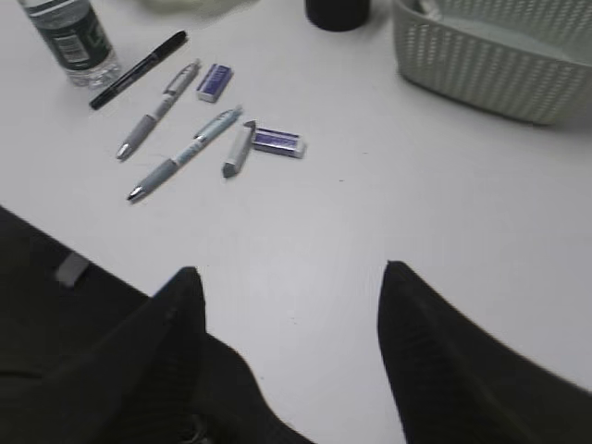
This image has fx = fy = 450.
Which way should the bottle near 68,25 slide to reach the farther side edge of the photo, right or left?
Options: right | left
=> right
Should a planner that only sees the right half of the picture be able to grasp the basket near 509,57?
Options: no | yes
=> yes
